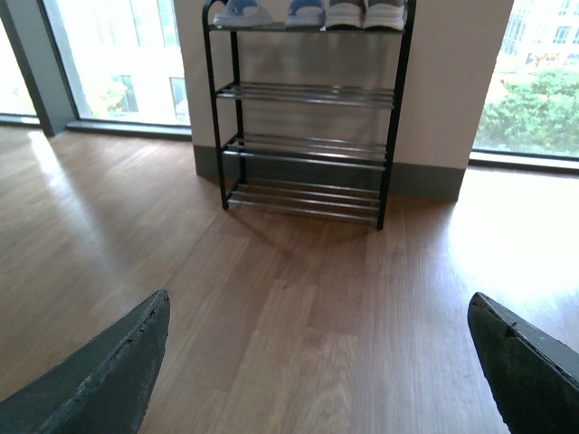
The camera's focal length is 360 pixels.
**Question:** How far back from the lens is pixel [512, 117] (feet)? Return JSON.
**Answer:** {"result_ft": 4.3}

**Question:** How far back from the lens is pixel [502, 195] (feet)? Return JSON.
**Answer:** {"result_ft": 4.1}

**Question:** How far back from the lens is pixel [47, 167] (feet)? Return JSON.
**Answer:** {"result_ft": 4.7}

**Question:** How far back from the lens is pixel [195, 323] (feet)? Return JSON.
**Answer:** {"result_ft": 2.5}

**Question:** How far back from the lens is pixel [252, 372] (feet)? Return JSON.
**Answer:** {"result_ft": 2.2}

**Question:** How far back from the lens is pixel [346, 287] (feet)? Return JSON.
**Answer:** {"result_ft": 2.8}

